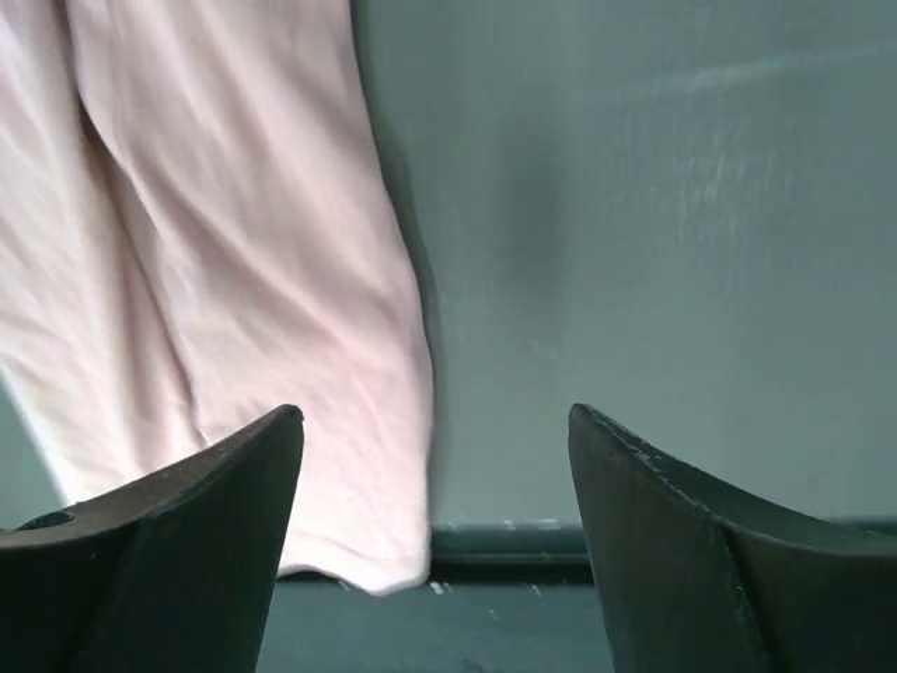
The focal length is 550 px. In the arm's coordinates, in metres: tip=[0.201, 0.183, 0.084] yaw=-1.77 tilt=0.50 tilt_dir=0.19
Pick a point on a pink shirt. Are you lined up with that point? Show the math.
Pink shirt: pixel (240, 281)
Spot straight below the gripper: (475, 317)
Gap right in the picture ~ -0.097 m
Gap up in the picture ~ 0.009 m
Picture right, in the arm's axes = (cos(yaw), sin(yaw)) = (cos(-1.77), sin(-1.77)) = (-0.198, -0.980)
Picture up, in the arm's axes = (-sin(yaw), cos(yaw)) = (0.980, -0.198)
Move = gap right * picture right + gap up * picture up = -0.097 * (-0.198, -0.980) + 0.009 * (0.980, -0.198) = (0.028, 0.093) m
New position = tip + move = (0.201, 0.183) + (0.028, 0.093) = (0.229, 0.276) m
Distance to move = sqrt(0.028**2 + 0.093**2) = 0.097 m
Lined up (within 0.02 m)? 0.097 >= 0.02, so no
